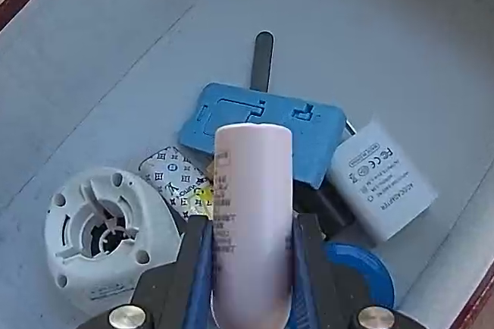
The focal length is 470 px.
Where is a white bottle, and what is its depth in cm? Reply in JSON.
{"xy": [250, 299], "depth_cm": 10.5}
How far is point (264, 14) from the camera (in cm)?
26.0
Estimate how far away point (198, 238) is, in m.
0.105
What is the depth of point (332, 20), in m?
0.255
